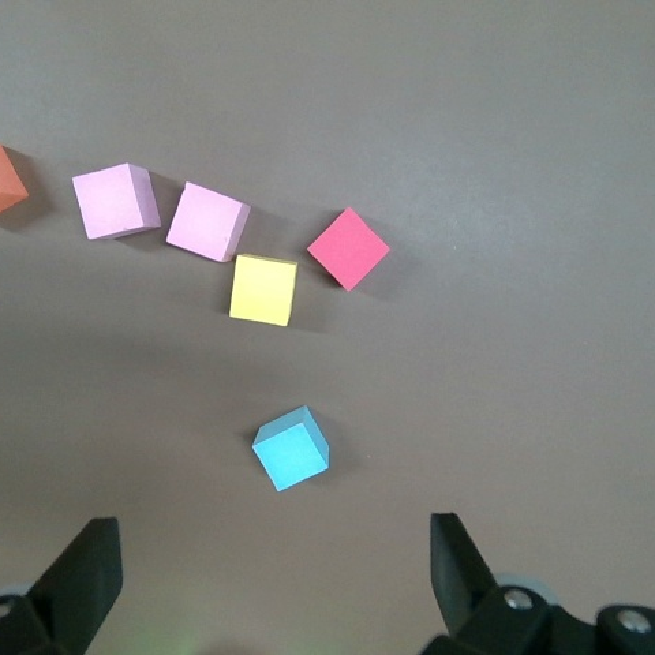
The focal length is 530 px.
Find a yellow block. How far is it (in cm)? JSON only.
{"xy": [264, 283], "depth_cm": 53.2}
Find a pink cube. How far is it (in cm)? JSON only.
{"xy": [115, 197], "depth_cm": 52.8}
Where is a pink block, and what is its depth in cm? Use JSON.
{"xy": [209, 219], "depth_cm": 52.3}
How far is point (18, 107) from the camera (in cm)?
56.9
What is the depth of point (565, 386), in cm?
59.5
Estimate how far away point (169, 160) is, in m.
0.57
